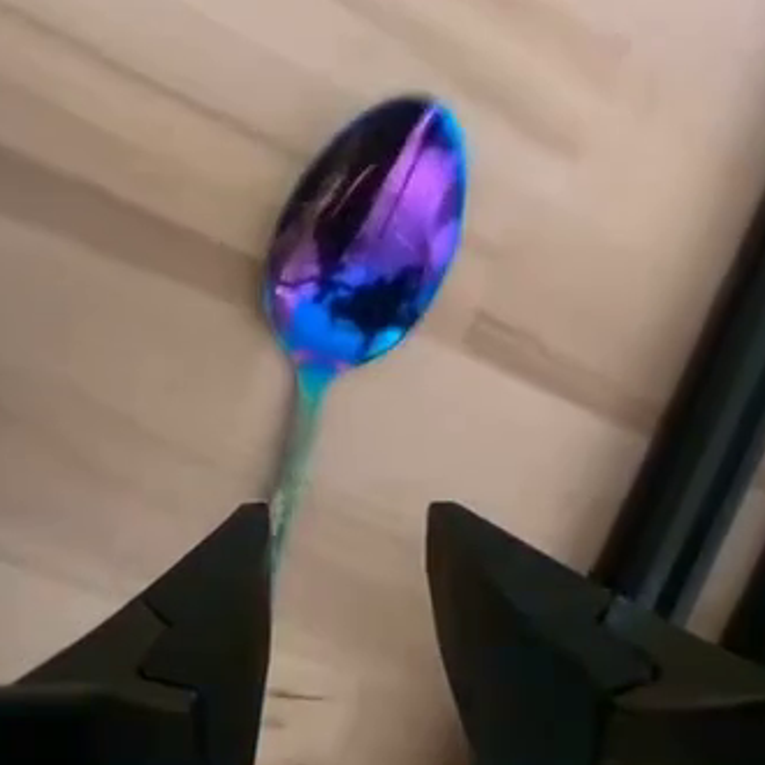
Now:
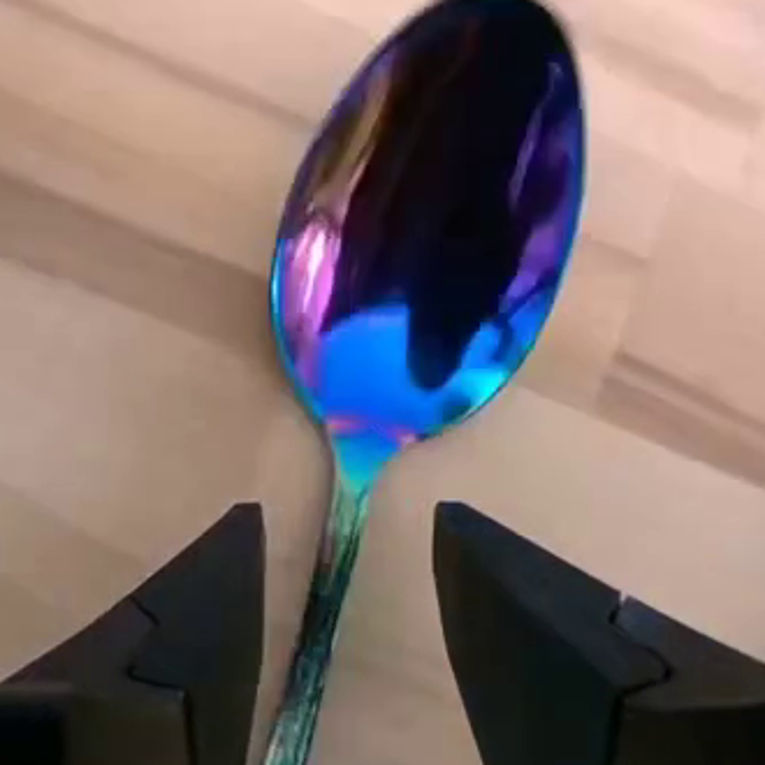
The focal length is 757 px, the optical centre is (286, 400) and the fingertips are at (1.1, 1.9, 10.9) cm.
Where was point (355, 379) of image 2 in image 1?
[316, 333]
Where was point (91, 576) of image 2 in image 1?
[149, 456]
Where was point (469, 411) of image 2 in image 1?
[384, 353]
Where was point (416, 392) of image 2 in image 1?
[353, 342]
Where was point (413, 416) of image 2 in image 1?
[349, 355]
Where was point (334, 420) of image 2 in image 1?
[299, 357]
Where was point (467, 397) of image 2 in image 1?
[384, 345]
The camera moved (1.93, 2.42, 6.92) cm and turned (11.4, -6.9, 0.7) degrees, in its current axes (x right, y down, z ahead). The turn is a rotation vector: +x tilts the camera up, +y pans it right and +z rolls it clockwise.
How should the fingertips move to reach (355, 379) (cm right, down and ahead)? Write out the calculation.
Same point in image 1: (316, 333)
Lens distortion: small
Without the rotation = (316, 333) rotated by (-11.4, 6.9, -0.7) degrees = (409, 483)
Parallax in y = 483 - 379 = 104 px
Pixels from centre = 483 - 400 = 83 px
Depth = (focal length * move down - pixels from centre * move ahead) / parallax = (757 * 2.42 - 83 * 6.92) / 104 = (1831.94 - 574.36) / 104 = 1257.58 / 104 = 12.1 cm
Right of the camera = (x - centre x) * depth / focal length = (355 - 286) * 12.1 / 757 = 1.1 cm
Down from the camera = (y - centre y) * depth / focal length = (379 - 400) * 12.1 / 757 = -0.3 cm
Offset = (right, down, depth) - fingertips = (1.1, -0.3, 12.1) - (1.1, 1.9, 10.9) = (0.0, -2.2, 1.2) cm
Is that point where the fingertips would close? no
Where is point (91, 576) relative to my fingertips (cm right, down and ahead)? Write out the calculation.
Same point in image 1: (149, 456)
Lens distortion: small
Without the rotation = (149, 456) rotated by (-11.4, 6.9, -0.7) degrees = (240, 611)
Parallax in x = 240 - 91 = 149 px
Pixels from centre = 240 - 286 = -46 px
Depth = (focal length * move right - pixels from centre * move ahead) / parallax = (757 * 1.93 - (-46) * 6.92) / 149 = (1461.01 - (-318.32)) / 149 = 1779.33 / 149 = 11.9 cm
Right of the camera = (x - centre x) * depth / focal length = (91 - 286) * 11.9 / 757 = -3.1 cm
Down from the camera = (y - centre y) * depth / focal length = (576 - 400) * 11.9 / 757 = 2.8 cm
Offset = (right, down, depth) - fingertips = (-3.1, 2.8, 11.9) - (1.1, 1.9, 10.9) = (-4.2, 0.9, 1.0) cm
Is that point where the fingertips would close? maybe
